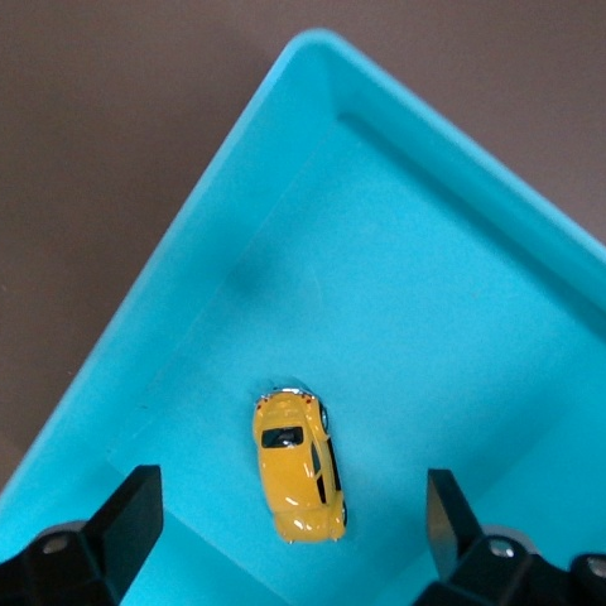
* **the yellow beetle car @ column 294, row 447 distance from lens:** 11.6 inches.
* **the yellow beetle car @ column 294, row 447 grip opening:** 1.8 inches.
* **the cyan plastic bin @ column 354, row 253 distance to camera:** 11.8 inches.
